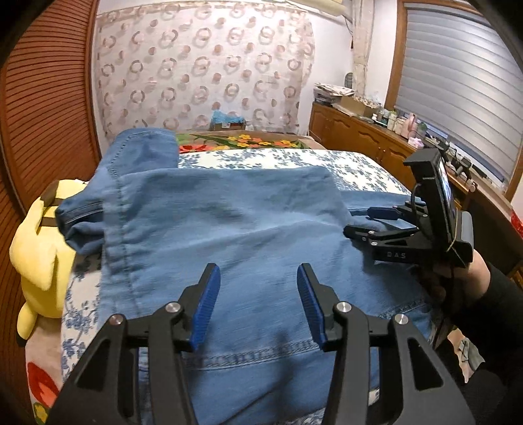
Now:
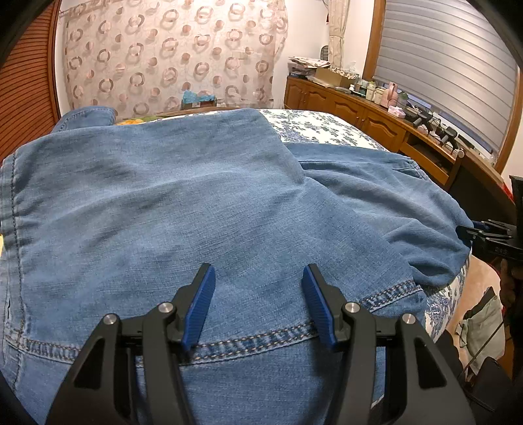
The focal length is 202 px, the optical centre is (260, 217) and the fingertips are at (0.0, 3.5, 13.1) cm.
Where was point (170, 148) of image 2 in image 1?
[266, 197]
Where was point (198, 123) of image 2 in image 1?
[287, 177]
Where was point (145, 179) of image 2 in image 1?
[253, 222]
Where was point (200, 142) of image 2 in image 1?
[287, 193]
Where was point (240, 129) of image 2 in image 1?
[315, 185]
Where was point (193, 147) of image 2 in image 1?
[282, 198]
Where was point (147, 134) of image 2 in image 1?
[247, 180]
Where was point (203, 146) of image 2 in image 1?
[289, 197]
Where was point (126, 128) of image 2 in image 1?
[230, 174]
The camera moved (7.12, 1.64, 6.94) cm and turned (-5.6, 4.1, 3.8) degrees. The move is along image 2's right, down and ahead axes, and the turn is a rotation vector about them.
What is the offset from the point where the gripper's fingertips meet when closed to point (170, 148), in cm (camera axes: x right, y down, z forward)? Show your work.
Same point in image 1: (266, 197)
Lens distortion: too large to triangulate
Depth by eye ≈ 16.5 cm
Right of the camera ≈ -8.3 cm
Down from the camera ≈ -6.3 cm
Offset = (right, down, depth) − fingertips = (-8.3, -6.3, 16.5) − (0.0, 3.5, 13.1) = (-8.3, -9.8, 3.4) cm
Would the fingertips close on that exact spot? no
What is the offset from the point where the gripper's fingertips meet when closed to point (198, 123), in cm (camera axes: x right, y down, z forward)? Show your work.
Same point in image 1: (287, 177)
Lens distortion: too large to triangulate
Depth by eye ≈ 17.9 cm
Right of the camera ≈ -6.1 cm
Down from the camera ≈ -9.4 cm
Offset = (right, down, depth) − fingertips = (-6.1, -9.4, 17.9) − (0.0, 3.5, 13.1) = (-6.1, -12.9, 4.8) cm
Would the fingertips close on that exact spot? no
